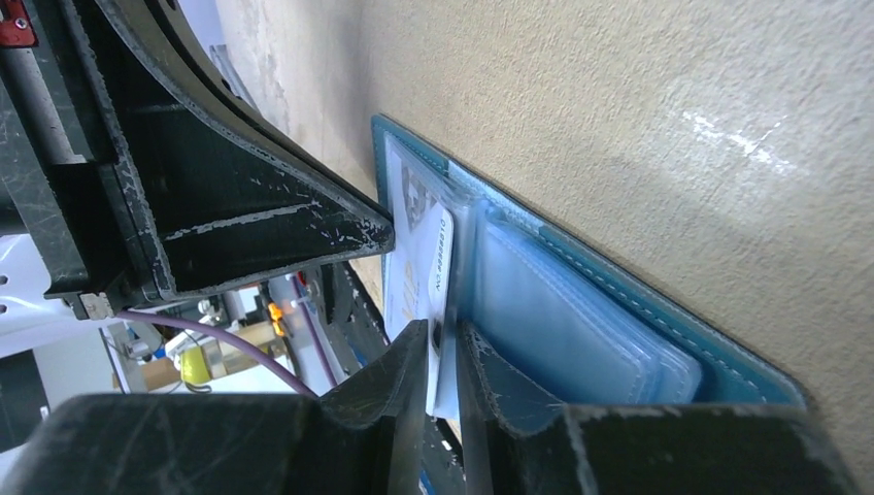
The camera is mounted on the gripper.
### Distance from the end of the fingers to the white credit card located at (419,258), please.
2.7 cm away.

